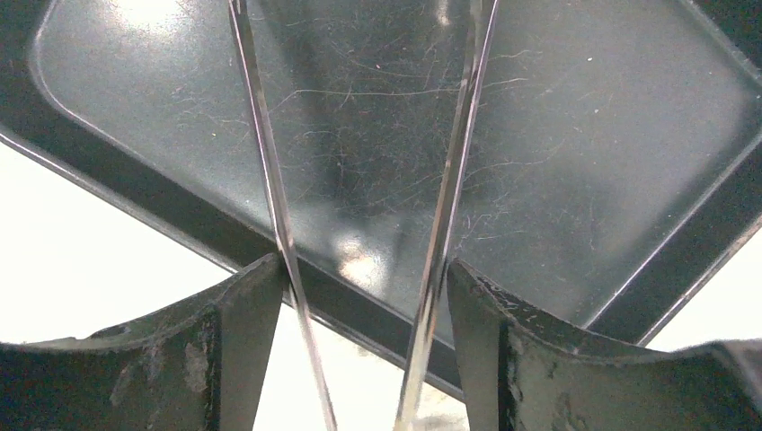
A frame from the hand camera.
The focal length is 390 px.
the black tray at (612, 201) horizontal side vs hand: right
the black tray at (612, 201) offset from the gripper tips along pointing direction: 0.059 m
